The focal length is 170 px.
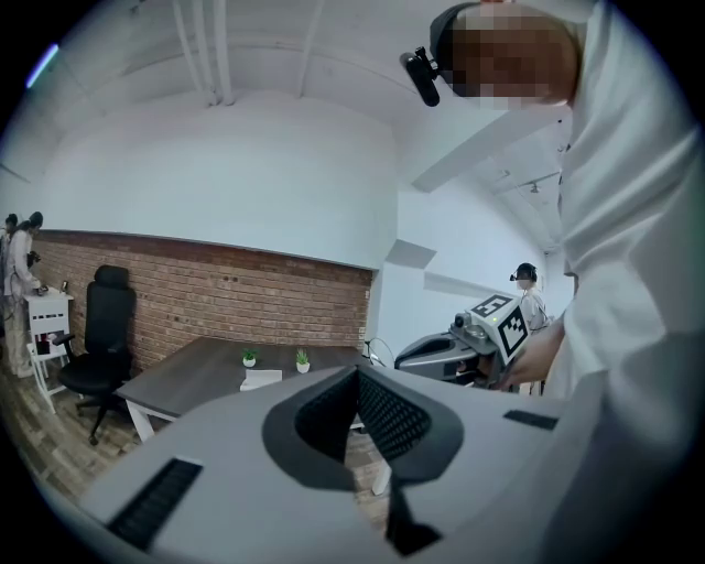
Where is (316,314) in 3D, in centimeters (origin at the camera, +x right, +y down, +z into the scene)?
(-27.3, 25.1, 127.3)

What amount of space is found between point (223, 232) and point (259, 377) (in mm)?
939

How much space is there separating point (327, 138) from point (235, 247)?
121.4 cm

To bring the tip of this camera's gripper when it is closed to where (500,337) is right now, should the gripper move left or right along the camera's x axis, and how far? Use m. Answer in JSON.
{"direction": "right", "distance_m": 0.178}

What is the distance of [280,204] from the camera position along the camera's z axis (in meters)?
1.072

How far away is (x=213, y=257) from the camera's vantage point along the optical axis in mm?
1025

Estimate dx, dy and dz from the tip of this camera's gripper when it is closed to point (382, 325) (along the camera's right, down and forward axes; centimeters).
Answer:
(23.1, 27.8, 113.2)

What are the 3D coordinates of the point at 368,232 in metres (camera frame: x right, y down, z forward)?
(0.134, -0.395, 1.290)

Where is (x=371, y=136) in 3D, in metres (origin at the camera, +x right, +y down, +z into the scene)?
(0.203, -1.477, 1.352)

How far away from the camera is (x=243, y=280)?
1.102 m

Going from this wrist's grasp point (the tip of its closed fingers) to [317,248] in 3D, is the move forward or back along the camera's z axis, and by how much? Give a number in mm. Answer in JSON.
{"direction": "forward", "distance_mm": 1046}

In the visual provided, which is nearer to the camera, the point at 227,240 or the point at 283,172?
the point at 227,240

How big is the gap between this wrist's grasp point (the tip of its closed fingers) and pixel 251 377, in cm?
78.4

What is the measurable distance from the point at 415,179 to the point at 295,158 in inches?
38.19

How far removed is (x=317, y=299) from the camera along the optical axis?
1.281 m

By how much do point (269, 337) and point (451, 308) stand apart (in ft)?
6.103

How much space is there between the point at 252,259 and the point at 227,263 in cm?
19.7

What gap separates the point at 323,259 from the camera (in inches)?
46.03

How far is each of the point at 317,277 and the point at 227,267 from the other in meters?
0.692

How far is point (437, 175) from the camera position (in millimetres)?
1060

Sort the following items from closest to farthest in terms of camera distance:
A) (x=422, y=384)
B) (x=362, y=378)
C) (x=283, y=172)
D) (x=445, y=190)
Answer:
(x=422, y=384)
(x=362, y=378)
(x=283, y=172)
(x=445, y=190)

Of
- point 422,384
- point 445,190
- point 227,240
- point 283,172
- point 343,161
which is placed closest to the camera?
point 422,384

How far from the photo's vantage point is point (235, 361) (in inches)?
29.66

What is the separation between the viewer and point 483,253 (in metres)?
1.824

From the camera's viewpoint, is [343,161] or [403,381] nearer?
[403,381]

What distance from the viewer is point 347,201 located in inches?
48.74

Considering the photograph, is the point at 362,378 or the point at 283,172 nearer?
the point at 362,378
